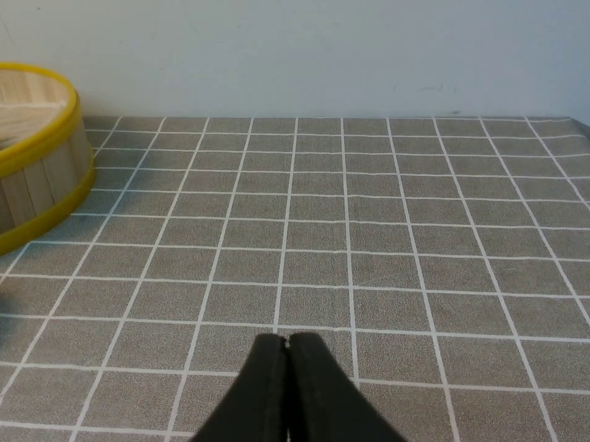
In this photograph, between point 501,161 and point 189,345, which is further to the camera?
point 501,161

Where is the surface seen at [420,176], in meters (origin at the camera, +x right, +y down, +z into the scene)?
(0.110, -0.039, 0.497)

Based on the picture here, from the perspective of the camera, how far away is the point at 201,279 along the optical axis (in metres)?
0.378

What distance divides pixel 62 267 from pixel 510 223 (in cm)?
33.3

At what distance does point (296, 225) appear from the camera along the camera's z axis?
0.433 meters

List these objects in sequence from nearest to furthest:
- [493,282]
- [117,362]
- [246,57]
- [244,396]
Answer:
[244,396] < [117,362] < [493,282] < [246,57]

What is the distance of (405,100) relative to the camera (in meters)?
0.594

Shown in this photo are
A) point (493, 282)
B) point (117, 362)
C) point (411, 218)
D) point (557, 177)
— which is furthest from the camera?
point (557, 177)

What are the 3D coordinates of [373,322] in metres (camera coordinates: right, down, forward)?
(0.048, 0.063, 0.344)

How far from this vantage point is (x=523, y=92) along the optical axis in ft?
1.923

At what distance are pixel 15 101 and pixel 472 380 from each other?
1.621 feet

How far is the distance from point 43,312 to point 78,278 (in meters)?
0.037

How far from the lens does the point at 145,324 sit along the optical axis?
0.341 metres

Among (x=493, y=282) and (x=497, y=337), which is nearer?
(x=497, y=337)

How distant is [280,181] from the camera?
0.491 metres

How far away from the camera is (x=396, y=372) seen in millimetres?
310

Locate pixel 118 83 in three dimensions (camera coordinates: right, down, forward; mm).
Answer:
(-189, -148, 595)

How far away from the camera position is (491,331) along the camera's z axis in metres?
0.338

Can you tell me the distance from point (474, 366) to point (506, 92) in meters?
0.364

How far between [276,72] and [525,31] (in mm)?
243

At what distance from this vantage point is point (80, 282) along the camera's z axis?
374mm

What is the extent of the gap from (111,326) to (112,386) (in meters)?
0.048
